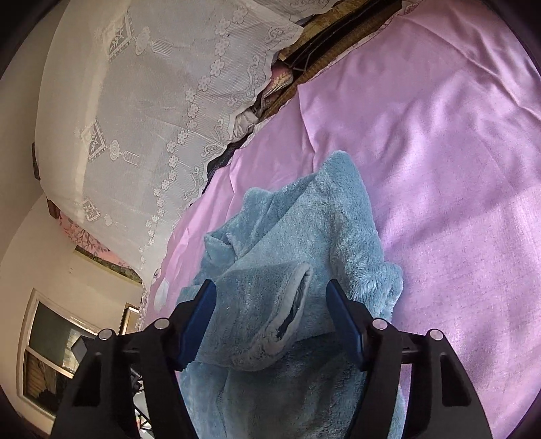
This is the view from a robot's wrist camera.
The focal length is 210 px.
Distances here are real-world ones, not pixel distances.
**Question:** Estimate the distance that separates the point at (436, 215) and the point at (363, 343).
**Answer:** 9.6 cm

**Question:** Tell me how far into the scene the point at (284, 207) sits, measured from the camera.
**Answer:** 24.2 cm

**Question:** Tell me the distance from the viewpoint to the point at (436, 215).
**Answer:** 10.4 cm

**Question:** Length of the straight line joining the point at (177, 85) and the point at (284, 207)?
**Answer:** 54.0 cm

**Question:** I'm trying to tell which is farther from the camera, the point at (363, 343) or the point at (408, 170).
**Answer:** the point at (408, 170)

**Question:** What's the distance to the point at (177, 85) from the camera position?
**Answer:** 45.8 cm

